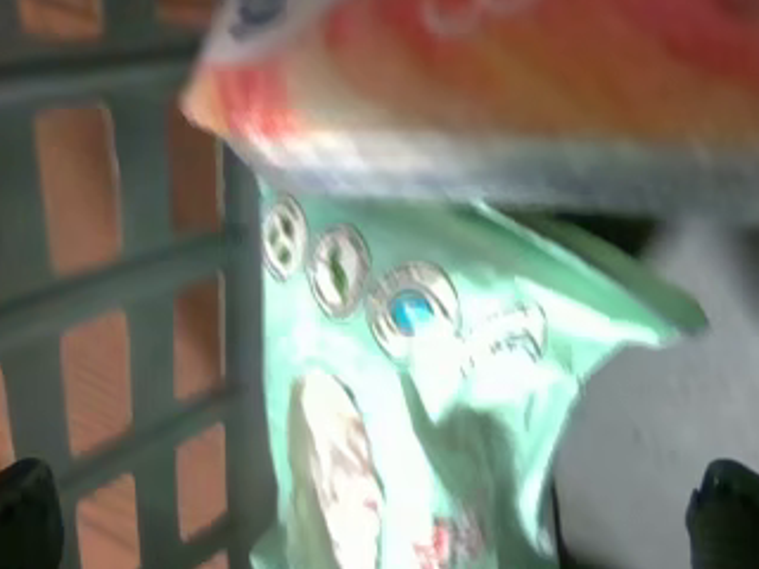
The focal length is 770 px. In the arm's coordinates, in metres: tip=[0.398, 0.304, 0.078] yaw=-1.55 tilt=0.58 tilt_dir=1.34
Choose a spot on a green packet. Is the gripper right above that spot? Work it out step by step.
Green packet: at (449, 311)
Spot straight below the gripper: (441, 426)
Gap right in the image ≈ 0.001 m
Gap up in the image ≈ 0.018 m
Image right, in the arm's axes = (cos(yaw), sin(yaw)) = (cos(-1.55), sin(-1.55)) = (0.021, -1.000)
Image up, in the arm's axes = (-sin(yaw), cos(yaw)) = (1.000, 0.021)
Move = gap right × image right + gap up × image up = 0.001 × (0.021, -1.000) + 0.018 × (1.000, 0.021) = (0.018, -0.001) m
Target = tip + move = (0.398, 0.304) + (0.018, -0.001) = (0.416, 0.303) m
Distance to move = √(0.018² + (-0.001)²) = 0.018 m
Lined up (within 0.02 m)? 0.018 < 0.02, so yes
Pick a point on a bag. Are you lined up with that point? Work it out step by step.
Bag: at (534, 22)
Spot straight below the gripper: (441, 426)
Gap right in the image ≈ 0.016 m
Gap up in the image ≈ 0.058 m
Image right, in the arm's axes = (cos(yaw), sin(yaw)) = (cos(-1.55), sin(-1.55)) = (0.021, -1.000)
Image up, in the arm's axes = (-sin(yaw), cos(yaw)) = (1.000, 0.021)
Move = gap right × image right + gap up × image up = 0.016 × (0.021, -1.000) + 0.058 × (1.000, 0.021) = (0.058, -0.015) m
Target = tip + move = (0.398, 0.304) + (0.058, -0.015) = (0.456, 0.289) m
Distance to move = √(0.058² + (-0.015)²) = 0.060 m
Lined up (within 0.02 m)? 0.060 ≥ 0.02, so no
